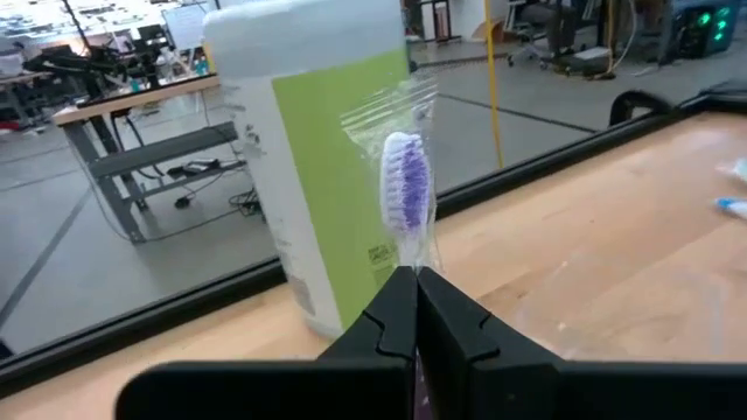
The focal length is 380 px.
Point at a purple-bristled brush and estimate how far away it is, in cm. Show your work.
Position in the image: (405, 168)
Endpoints: (379, 198), (430, 198)
Span in pixels = 430 − 379 = 51 px
Physical span ≈ 1.3 cm
Distance = focal length × physical span / span in pixels = 380 × 1.3 / 51 = 9.7 cm
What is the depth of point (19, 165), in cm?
428.2
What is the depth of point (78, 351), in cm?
28.7
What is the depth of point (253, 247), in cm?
208.5
